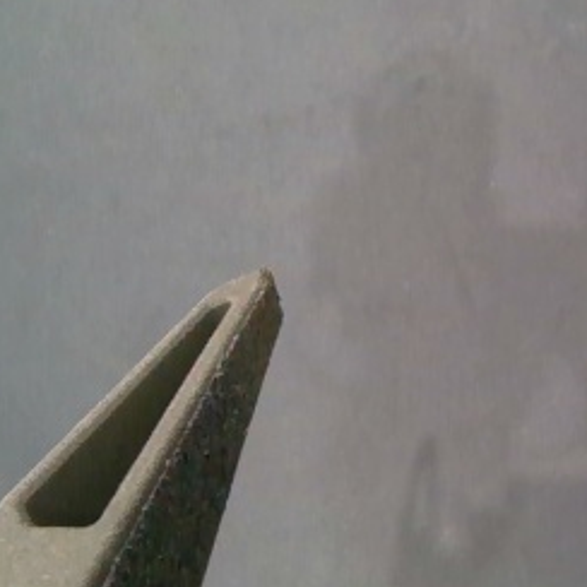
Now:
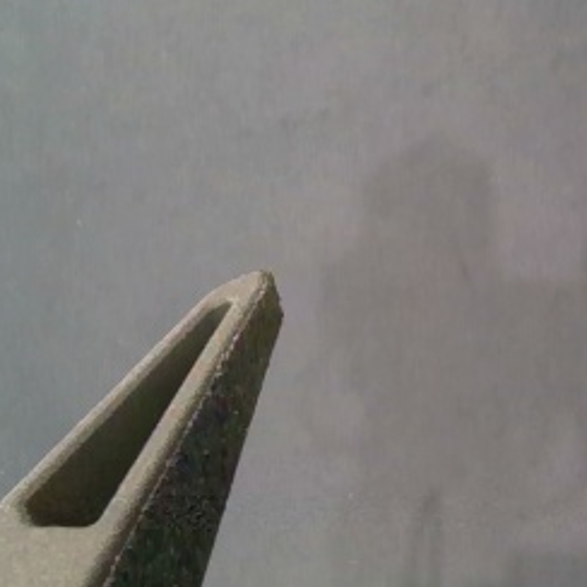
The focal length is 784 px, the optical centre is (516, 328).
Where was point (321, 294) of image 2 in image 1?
[310, 309]
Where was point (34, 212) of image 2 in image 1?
[2, 219]
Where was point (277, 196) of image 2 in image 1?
[262, 201]
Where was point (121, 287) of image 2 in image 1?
[97, 301]
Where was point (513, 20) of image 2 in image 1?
[514, 4]
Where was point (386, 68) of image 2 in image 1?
[376, 58]
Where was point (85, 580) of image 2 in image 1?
on the gripper
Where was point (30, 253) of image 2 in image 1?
out of view
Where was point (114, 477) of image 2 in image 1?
on the gripper
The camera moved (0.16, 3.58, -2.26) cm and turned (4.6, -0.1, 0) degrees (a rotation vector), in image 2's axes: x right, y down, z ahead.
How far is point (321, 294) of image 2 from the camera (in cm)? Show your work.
Match in image 1: (310, 309)
Lens distortion: small
Corrected for the turn = (310, 309) rotated by (-4.6, 0.1, 0) degrees = (311, 372)
Disparity in y = 372 - 294 = 78 px
Pixels from centre = 372 - 328 = 44 px
Depth = (focal length * move down - pixels from centre * move ahead) / disparity = (784 * 3.58 - 44 * (-2.26)) / 78 = (2806.72 - (-99.44)) / 78 = 2906.16 / 78 = 37.3 cm
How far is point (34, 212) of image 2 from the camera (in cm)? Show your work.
Match in image 1: (2, 219)
Lens distortion: too large to triangulate
Depth by eye ≈ 38.3 cm
